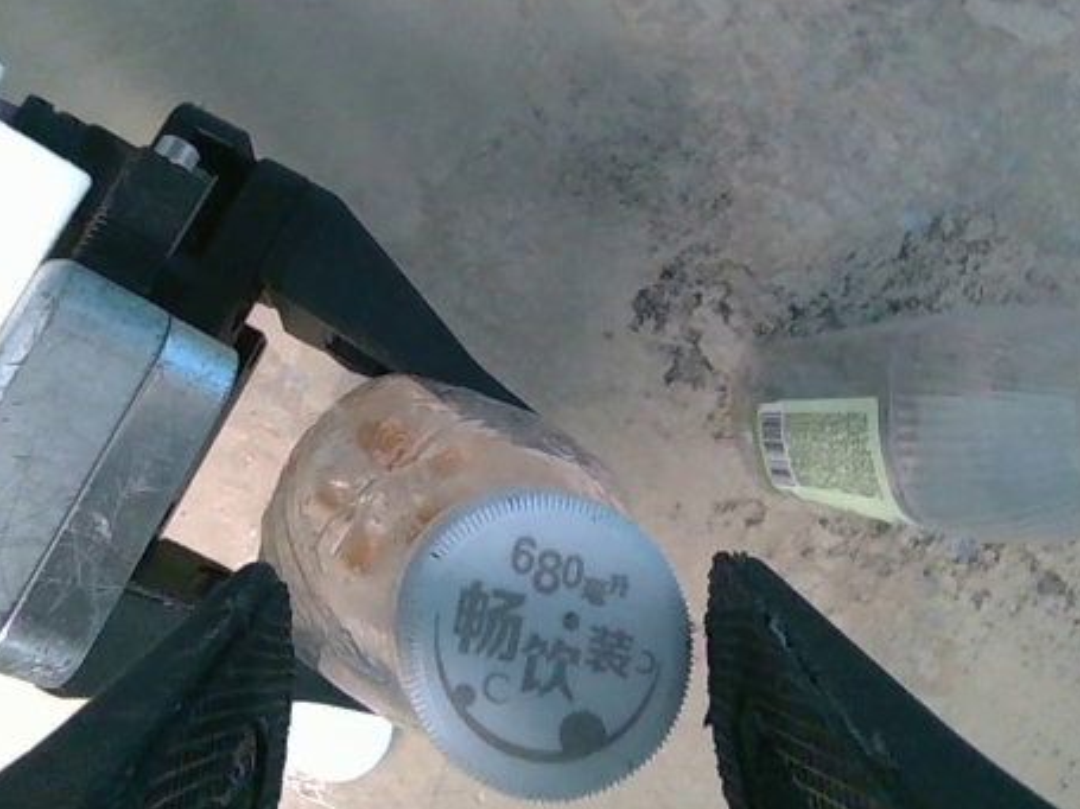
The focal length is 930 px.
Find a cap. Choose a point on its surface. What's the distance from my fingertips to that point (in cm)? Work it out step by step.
Where the fingertips would meet: pixel (501, 608), depth ≈ 9.6 cm
Cap: pixel (542, 610), depth ≈ 8.7 cm
Forward = object depth - fingertip depth = 8.7 - 9.6 = -0.9 cm
Right of the fingertips ≈ 0.4 cm
Down from the fingertips ≈ -0.3 cm
Distance = √(forward² + right² + down²) = √((-0.9)² + 0.4² + (-0.3)²) = 1.0 cm
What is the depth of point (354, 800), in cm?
33.1
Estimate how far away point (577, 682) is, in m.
0.087
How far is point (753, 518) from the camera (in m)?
0.362
